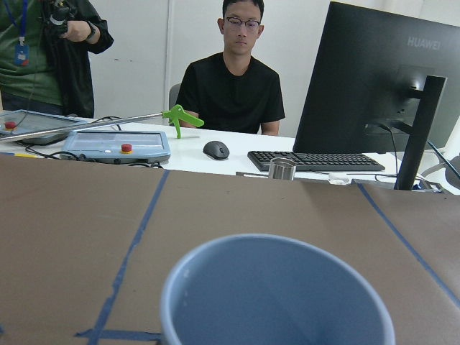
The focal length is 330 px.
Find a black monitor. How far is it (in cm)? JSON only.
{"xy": [377, 55], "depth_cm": 70.3}
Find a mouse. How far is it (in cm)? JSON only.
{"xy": [214, 149], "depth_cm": 106.8}
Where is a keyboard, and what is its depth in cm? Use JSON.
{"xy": [307, 162], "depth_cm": 106.4}
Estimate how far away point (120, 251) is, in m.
0.420
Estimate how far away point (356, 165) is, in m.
1.084
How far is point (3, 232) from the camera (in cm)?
42.7
